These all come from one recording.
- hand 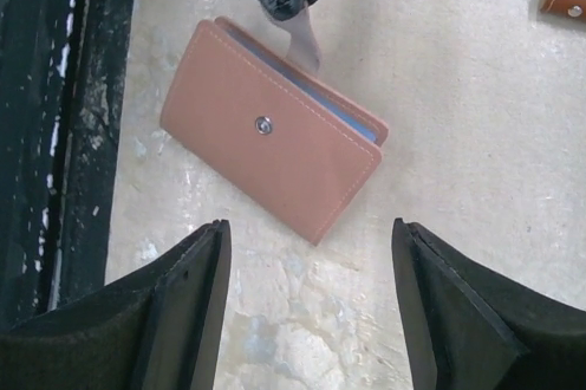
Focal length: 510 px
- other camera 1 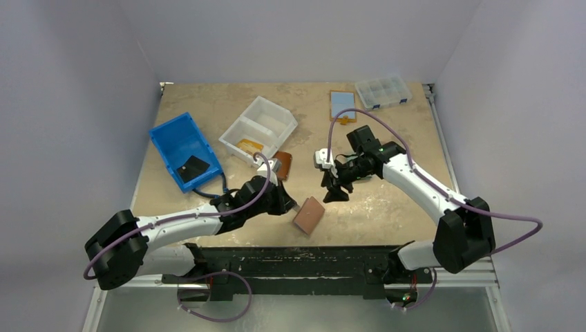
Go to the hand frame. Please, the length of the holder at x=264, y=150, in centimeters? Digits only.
10.5
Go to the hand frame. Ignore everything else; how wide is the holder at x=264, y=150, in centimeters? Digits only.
6.8
